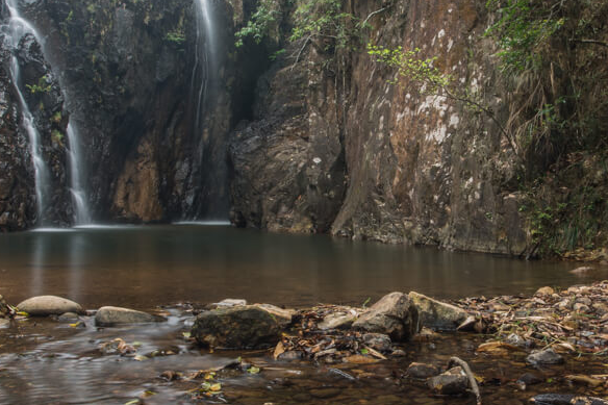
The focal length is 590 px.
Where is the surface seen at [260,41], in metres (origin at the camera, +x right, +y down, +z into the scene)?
(-1.65, -6.72, 25.46)

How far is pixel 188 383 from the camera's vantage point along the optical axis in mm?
3600

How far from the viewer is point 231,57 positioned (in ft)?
86.4

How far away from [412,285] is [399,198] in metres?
6.81

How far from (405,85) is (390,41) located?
257cm

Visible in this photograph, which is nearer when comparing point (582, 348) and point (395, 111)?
point (582, 348)

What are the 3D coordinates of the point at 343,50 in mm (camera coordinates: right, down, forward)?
(1338, -4814, 18997)

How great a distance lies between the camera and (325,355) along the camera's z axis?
4043 millimetres

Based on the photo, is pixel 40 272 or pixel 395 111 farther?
pixel 395 111

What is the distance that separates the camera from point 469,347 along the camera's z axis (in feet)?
13.7

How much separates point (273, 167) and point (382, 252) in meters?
10.5

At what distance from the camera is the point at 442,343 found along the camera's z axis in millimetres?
4335

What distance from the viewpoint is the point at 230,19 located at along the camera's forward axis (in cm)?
2636

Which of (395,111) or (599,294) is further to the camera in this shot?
(395,111)

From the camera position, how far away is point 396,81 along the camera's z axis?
14.5 meters

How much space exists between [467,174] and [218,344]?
820 cm

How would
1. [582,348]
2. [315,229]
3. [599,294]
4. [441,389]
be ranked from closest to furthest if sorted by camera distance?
1. [441,389]
2. [582,348]
3. [599,294]
4. [315,229]

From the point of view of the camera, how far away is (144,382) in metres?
3.66

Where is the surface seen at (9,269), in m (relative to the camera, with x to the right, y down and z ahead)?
(-4.35, 1.02, 9.51)

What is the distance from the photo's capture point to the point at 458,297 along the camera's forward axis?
6.33 metres

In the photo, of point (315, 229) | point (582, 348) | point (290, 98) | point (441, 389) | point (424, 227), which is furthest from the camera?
point (290, 98)

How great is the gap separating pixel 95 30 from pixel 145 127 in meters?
4.34

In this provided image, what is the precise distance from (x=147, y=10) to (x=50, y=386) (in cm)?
2339
